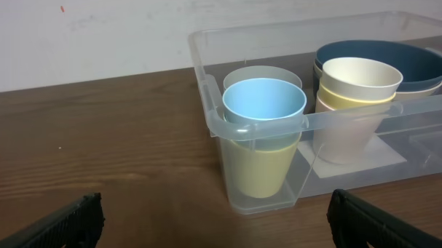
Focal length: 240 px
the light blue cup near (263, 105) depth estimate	26 centimetres.
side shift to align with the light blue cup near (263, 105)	Right: 6 centimetres.
